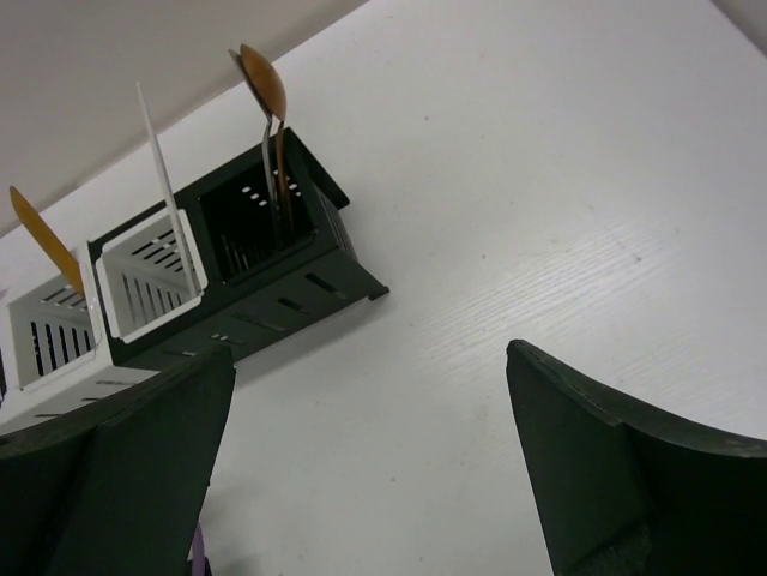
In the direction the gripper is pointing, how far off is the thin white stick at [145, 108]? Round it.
0.21m
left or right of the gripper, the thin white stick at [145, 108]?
left
